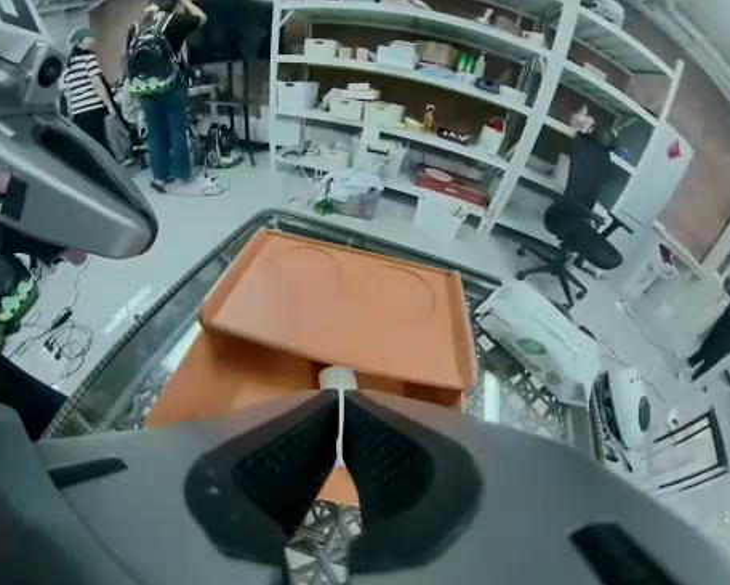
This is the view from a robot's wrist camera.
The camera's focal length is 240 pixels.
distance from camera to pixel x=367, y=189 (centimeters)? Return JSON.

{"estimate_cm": 160.2}

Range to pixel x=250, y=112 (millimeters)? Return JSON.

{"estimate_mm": 2241}

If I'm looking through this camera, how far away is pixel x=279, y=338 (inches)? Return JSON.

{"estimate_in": 8.0}

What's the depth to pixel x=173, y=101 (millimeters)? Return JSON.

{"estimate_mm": 1245}

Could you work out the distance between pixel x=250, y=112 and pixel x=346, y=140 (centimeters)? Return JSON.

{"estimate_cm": 129.1}

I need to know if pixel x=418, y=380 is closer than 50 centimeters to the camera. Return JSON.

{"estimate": true}

